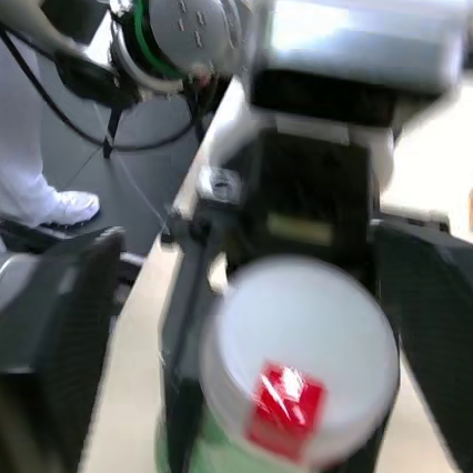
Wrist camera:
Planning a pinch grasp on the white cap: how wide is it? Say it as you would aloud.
Thirty-seven millimetres.
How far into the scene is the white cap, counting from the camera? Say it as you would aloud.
Eighty-seven millimetres.
